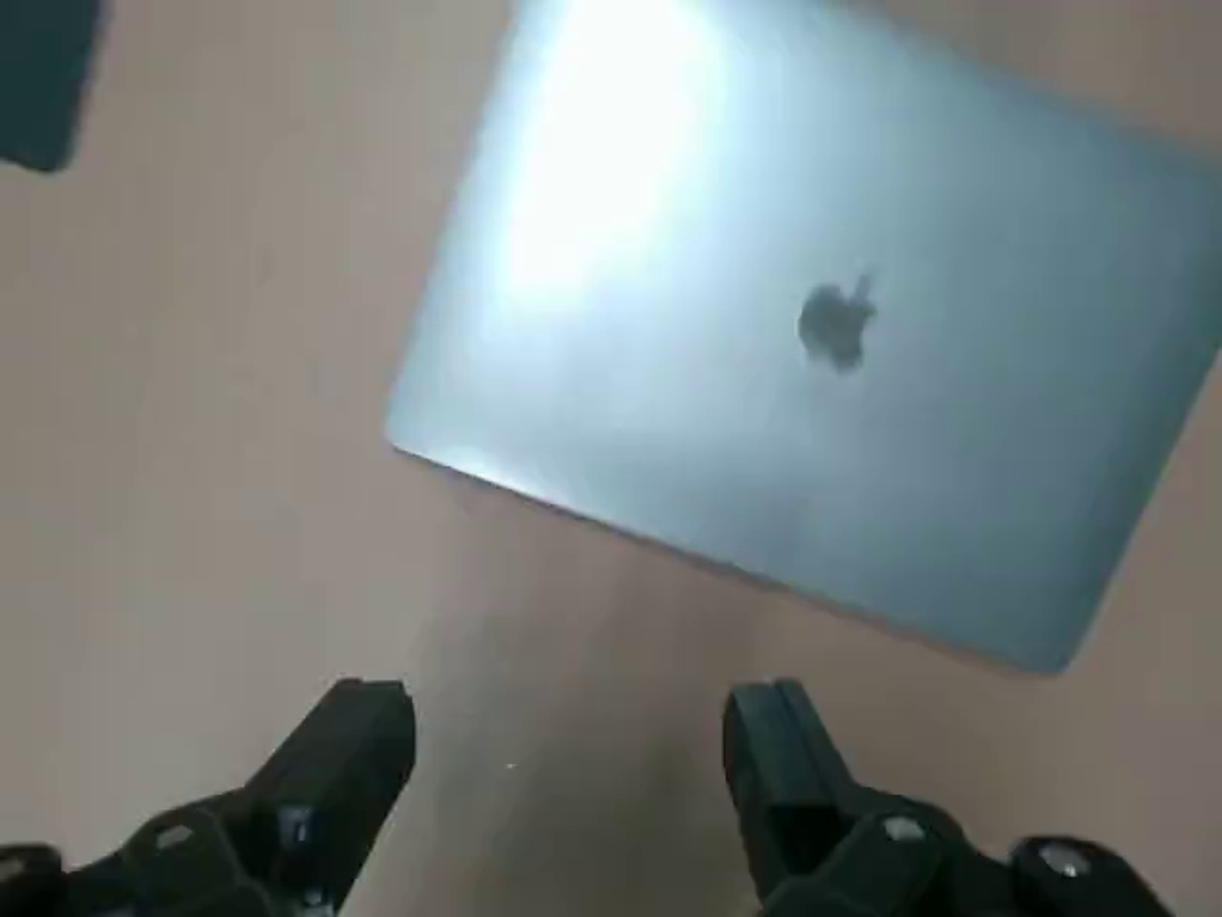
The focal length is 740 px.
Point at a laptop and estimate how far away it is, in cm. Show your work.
Location: (808, 304)
Opposite edges: (468, 174), (1181, 426)
Size in the image = √((1181 − 468)² + (426 − 174)²) = 756 px
Real size ≈ 30.6 cm
Depth = focal length × real size / size in the image = 740 × 30.6 / 756 = 30.0 cm
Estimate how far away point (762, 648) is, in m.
0.314
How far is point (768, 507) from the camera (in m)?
0.303
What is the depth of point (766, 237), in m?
0.285
